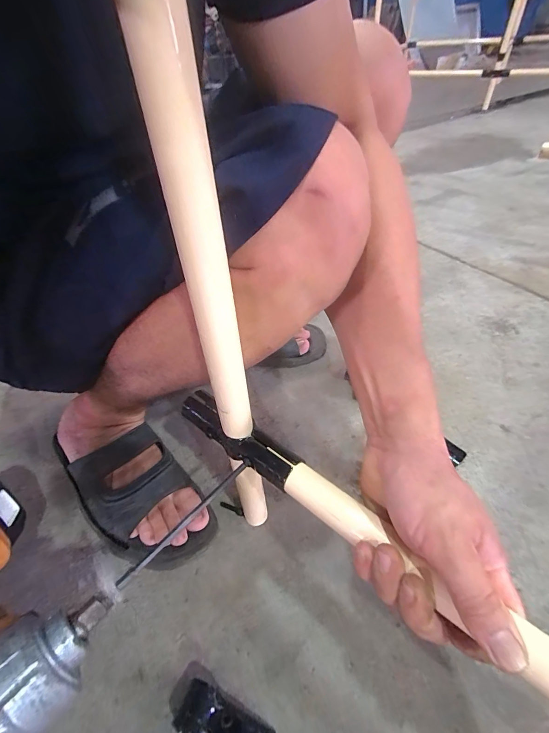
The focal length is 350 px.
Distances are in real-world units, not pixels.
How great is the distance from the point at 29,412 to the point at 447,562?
0.64 metres

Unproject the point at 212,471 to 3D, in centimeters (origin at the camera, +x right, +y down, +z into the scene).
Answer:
(-8.4, 14.1, 46.8)

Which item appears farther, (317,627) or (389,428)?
(317,627)

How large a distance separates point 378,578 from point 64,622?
0.20m

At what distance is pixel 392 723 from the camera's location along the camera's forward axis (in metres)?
0.30

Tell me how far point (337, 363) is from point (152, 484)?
0.35 m

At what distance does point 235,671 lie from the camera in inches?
12.80

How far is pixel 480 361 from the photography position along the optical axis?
585mm

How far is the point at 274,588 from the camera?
0.37 metres

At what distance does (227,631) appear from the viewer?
34.6cm

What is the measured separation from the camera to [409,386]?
249 millimetres

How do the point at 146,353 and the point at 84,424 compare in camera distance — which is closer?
the point at 146,353

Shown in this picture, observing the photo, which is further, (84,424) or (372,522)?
(84,424)

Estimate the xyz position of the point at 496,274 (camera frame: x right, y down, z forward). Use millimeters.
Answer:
(487, -201, 776)

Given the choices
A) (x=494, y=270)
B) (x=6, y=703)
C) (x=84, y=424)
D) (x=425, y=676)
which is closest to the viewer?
(x=6, y=703)

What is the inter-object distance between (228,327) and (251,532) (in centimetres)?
28.0

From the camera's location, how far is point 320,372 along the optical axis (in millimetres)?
591

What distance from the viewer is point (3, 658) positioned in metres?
0.18

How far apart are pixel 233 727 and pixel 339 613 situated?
0.421 ft

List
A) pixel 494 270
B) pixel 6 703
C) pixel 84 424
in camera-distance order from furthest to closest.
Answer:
pixel 494 270 → pixel 84 424 → pixel 6 703

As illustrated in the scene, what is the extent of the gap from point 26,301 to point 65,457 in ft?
0.83

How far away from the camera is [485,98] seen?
2134mm

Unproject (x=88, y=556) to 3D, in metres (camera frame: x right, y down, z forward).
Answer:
(-0.215, 0.220, 0.399)
